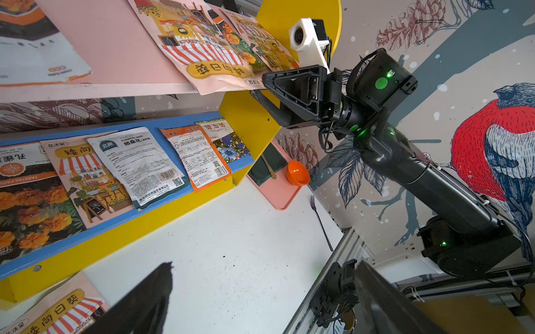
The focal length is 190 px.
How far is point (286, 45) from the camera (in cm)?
39.5
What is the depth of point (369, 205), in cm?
78.2
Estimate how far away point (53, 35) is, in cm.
13.7
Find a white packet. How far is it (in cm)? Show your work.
Pixel: (129, 151)
Edges: (117, 132), (164, 196)
Size in pixels = sqrt((164 - 117)**2 + (196 - 132)**2) = 79 px
True size ~ 16.7 cm
Distance = focal length * true size / size in pixels = 190 * 16.7 / 79 = 40.2 cm
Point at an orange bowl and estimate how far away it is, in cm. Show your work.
Pixel: (298, 175)
Edges: (286, 171), (309, 175)
Size in pixels = sqrt((309 - 286)**2 + (175 - 171)**2) = 23 px
True size ~ 10.0 cm
Distance = focal length * true size / size in pixels = 190 * 10.0 / 23 = 82.6 cm
